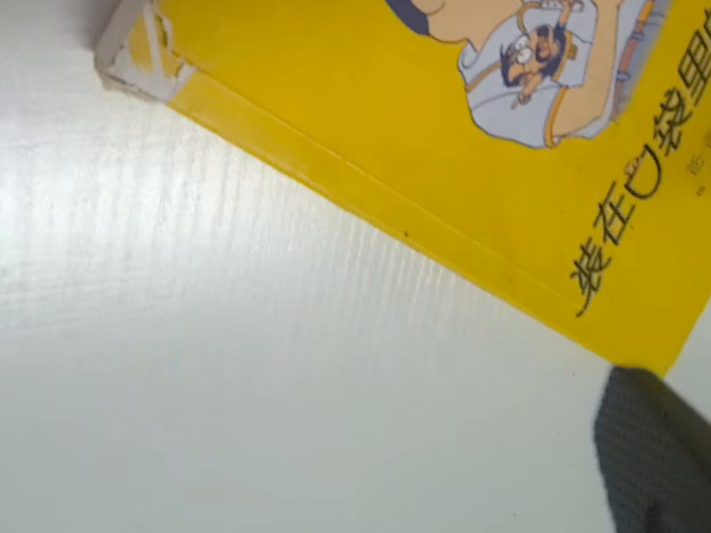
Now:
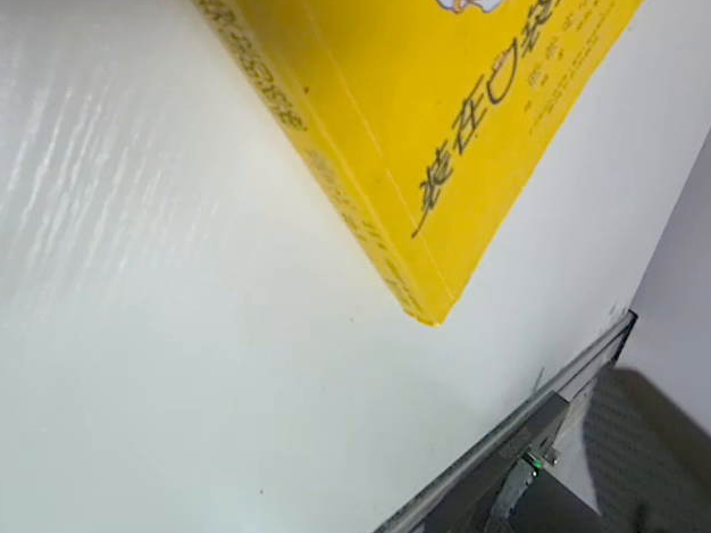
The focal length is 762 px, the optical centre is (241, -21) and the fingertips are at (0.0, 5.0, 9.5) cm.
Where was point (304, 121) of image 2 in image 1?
[426, 254]
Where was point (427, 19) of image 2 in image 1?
[520, 161]
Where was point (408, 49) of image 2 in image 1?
[507, 186]
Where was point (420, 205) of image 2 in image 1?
[578, 290]
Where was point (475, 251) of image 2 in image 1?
[688, 315]
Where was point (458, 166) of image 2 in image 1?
[617, 254]
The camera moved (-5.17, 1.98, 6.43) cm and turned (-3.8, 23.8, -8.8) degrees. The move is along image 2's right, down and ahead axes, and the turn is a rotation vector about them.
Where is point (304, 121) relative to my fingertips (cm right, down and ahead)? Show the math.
Same point in image 1: (426, 254)
Lens distortion: small
With the camera's turn undone = (426, 254) rotated by (3.8, -23.8, 8.8) degrees = (65, 197)
Disparity in x = 65 − 304 = -239 px
Pixels from centre = 65 − 241 = -176 px
Depth = (focal length × move right − pixels from centre × move ahead) / disparity = (762 × (-5.17) − (-176) × 6.43) / (-239) = (-3939.54 − (-1131.68)) / (-239) = -2807.86 / (-239) = 11.7 cm
Right of the camera ≈ 1.0 cm
Down from the camera ≈ 2.0 cm
Offset = (right, down, depth) − fingertips = (1.0, 2.0, 11.7) − (0.0, 5.0, 9.5) = (1.0, -3.0, 2.2) cm
Is that point where the fingertips would close? no
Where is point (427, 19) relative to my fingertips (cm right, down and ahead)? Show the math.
Same point in image 1: (520, 161)
Lens distortion: small
With the camera's turn undone = (520, 161) rotated by (3.8, -23.8, 8.8) degrees = (167, 114)
Disparity in x = 167 − 427 = -260 px
Pixels from centre = 167 − 241 = -74 px
Depth = (focal length × move right − pixels from centre × move ahead) / disparity = (762 × (-5.17) − (-74) × 6.43) / (-260) = (-3939.54 − (-475.82)) / (-260) = -3463.72 / (-260) = 13.3 cm
Right of the camera = (x − centre x) × depth / focal length = (427 − 241) × 13.3 / 762 = 3.2 cm
Down from the camera = (y − centre y) × depth / focal length = (19 − (-21)) × 13.3 / 762 = 0.7 cm
Offset = (right, down, depth) − fingertips = (3.2, 0.7, 13.3) − (0.0, 5.0, 9.5) = (3.2, -4.3, 3.8) cm
Is that point where the fingertips would close? no
